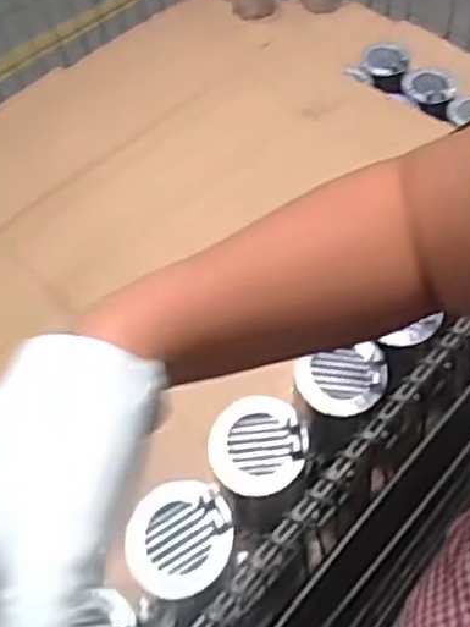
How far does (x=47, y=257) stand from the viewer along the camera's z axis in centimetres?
94.9

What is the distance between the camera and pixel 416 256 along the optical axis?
1.121ft

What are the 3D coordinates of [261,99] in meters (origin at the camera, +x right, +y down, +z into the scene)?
(0.042, -0.340, 1.107)

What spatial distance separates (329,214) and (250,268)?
0.053m

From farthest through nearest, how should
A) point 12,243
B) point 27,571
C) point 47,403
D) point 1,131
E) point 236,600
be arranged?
point 1,131, point 12,243, point 236,600, point 47,403, point 27,571

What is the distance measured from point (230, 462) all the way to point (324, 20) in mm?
999

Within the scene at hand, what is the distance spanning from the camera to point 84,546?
0.234 meters

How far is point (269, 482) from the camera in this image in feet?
2.230

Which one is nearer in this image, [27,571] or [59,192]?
[27,571]

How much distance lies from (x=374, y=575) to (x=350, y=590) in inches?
1.49

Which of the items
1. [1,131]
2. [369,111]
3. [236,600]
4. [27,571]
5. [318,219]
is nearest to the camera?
[27,571]

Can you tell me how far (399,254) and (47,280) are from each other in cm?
68.5

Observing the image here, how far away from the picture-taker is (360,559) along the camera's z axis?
0.850m

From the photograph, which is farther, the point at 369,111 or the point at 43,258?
the point at 369,111

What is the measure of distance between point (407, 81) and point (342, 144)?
0.560ft

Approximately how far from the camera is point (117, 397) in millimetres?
260

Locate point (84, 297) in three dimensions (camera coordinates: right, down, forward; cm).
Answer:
(-19.2, -2.5, 95.4)

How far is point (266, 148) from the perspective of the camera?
1053mm

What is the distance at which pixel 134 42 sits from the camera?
138.3 cm

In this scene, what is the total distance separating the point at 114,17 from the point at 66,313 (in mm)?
742

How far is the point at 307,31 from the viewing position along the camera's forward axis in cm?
131.9

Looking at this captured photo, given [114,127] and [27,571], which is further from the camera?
[114,127]

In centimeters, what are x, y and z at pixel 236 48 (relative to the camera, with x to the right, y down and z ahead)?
(0.1, -53.1, 138.0)
